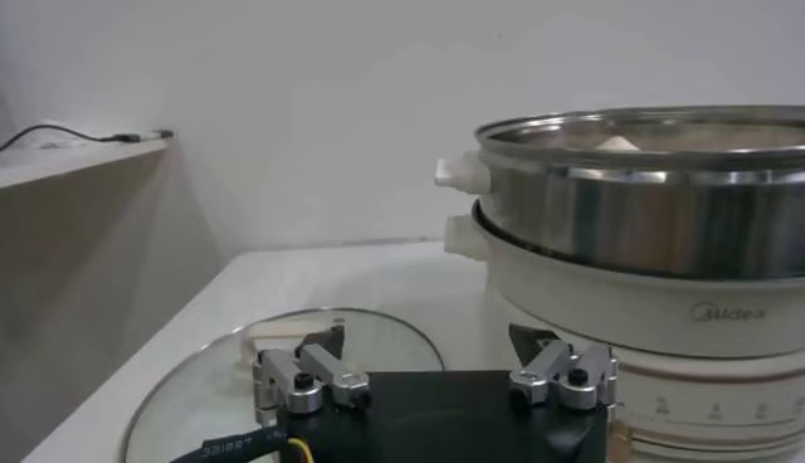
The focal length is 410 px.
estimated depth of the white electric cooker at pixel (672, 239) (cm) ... 23.3
